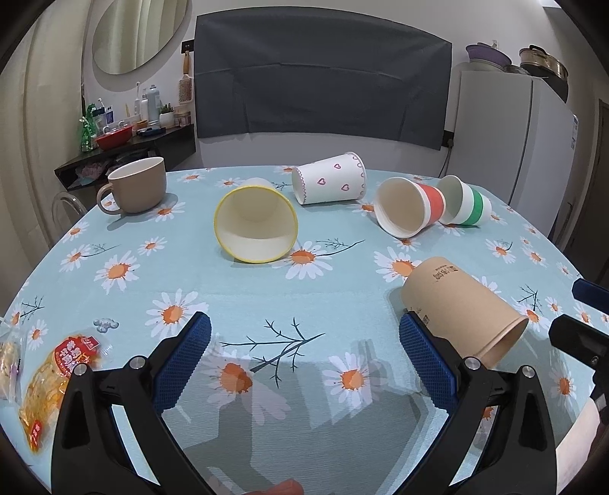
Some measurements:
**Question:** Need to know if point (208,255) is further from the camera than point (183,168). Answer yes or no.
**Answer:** no

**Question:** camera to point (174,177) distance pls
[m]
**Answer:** 0.433

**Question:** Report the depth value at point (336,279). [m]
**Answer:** 0.207

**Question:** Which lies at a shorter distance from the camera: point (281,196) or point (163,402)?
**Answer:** point (163,402)

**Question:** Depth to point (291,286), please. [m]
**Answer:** 0.198

